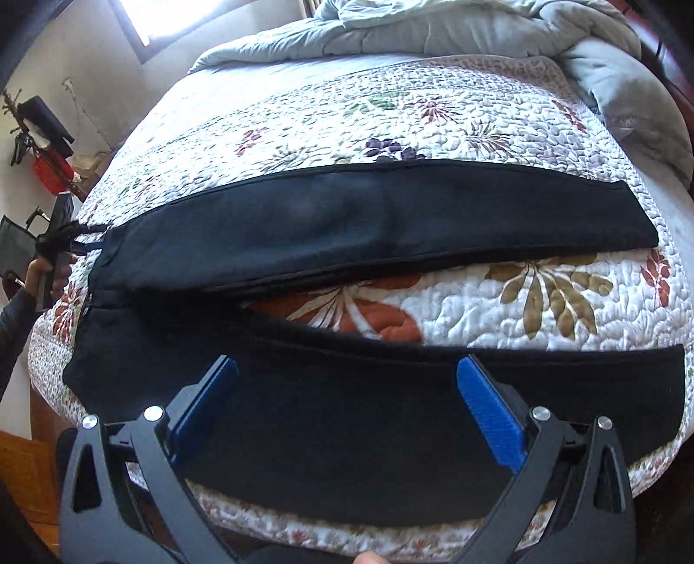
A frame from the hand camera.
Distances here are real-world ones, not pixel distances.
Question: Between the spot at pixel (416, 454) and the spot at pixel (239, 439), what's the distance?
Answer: Roughly 5.7 in in a straight line.

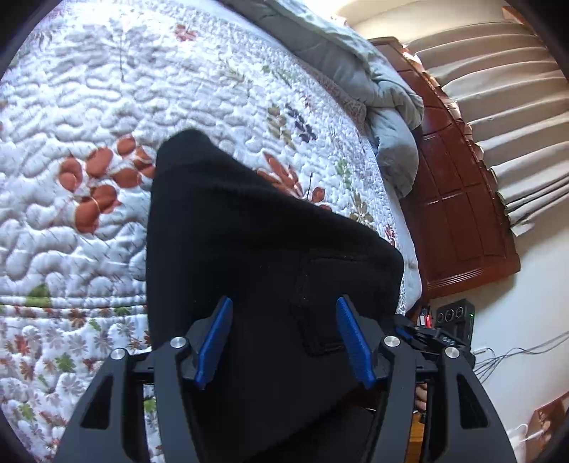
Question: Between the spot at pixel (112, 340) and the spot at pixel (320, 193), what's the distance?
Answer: Roughly 11.5 in in a straight line.

